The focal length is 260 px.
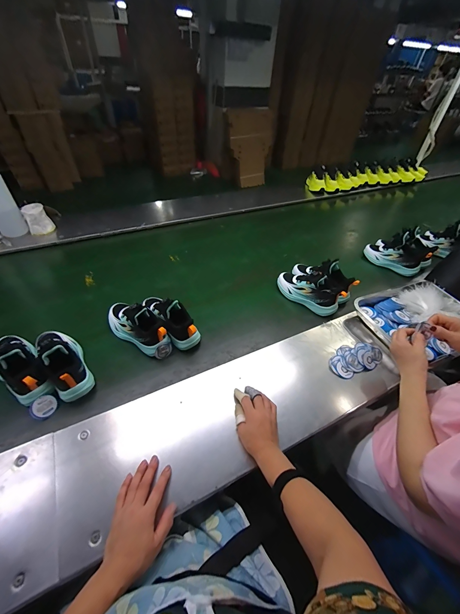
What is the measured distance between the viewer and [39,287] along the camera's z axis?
2.830 ft

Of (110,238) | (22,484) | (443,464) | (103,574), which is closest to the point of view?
(103,574)

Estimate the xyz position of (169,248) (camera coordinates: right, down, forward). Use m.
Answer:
(-0.243, -0.234, 1.023)

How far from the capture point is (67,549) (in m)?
0.40

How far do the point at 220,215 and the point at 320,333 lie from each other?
0.78 metres

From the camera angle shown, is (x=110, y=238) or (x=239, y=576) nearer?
(x=239, y=576)

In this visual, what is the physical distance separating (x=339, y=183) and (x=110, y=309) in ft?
4.54

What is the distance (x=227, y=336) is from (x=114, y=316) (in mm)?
324

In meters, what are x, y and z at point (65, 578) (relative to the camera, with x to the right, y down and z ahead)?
(-0.244, 0.402, 0.380)

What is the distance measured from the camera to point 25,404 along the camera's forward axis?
0.54m

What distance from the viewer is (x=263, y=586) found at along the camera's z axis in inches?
14.69

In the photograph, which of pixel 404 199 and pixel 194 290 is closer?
pixel 194 290

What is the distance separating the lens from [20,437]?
0.52 meters

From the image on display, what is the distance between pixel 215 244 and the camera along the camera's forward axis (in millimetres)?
1060

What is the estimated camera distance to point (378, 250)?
100.9 centimetres

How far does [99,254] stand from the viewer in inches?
38.86

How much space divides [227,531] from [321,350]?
17.59 inches

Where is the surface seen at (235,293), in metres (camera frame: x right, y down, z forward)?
(0.020, -0.046, 0.863)

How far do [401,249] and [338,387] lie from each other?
0.64 metres

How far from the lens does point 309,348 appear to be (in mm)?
696

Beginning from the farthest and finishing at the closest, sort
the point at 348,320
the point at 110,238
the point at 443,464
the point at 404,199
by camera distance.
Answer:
1. the point at 404,199
2. the point at 110,238
3. the point at 348,320
4. the point at 443,464

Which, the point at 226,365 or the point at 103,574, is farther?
the point at 226,365

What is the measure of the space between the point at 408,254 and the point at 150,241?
99.7cm
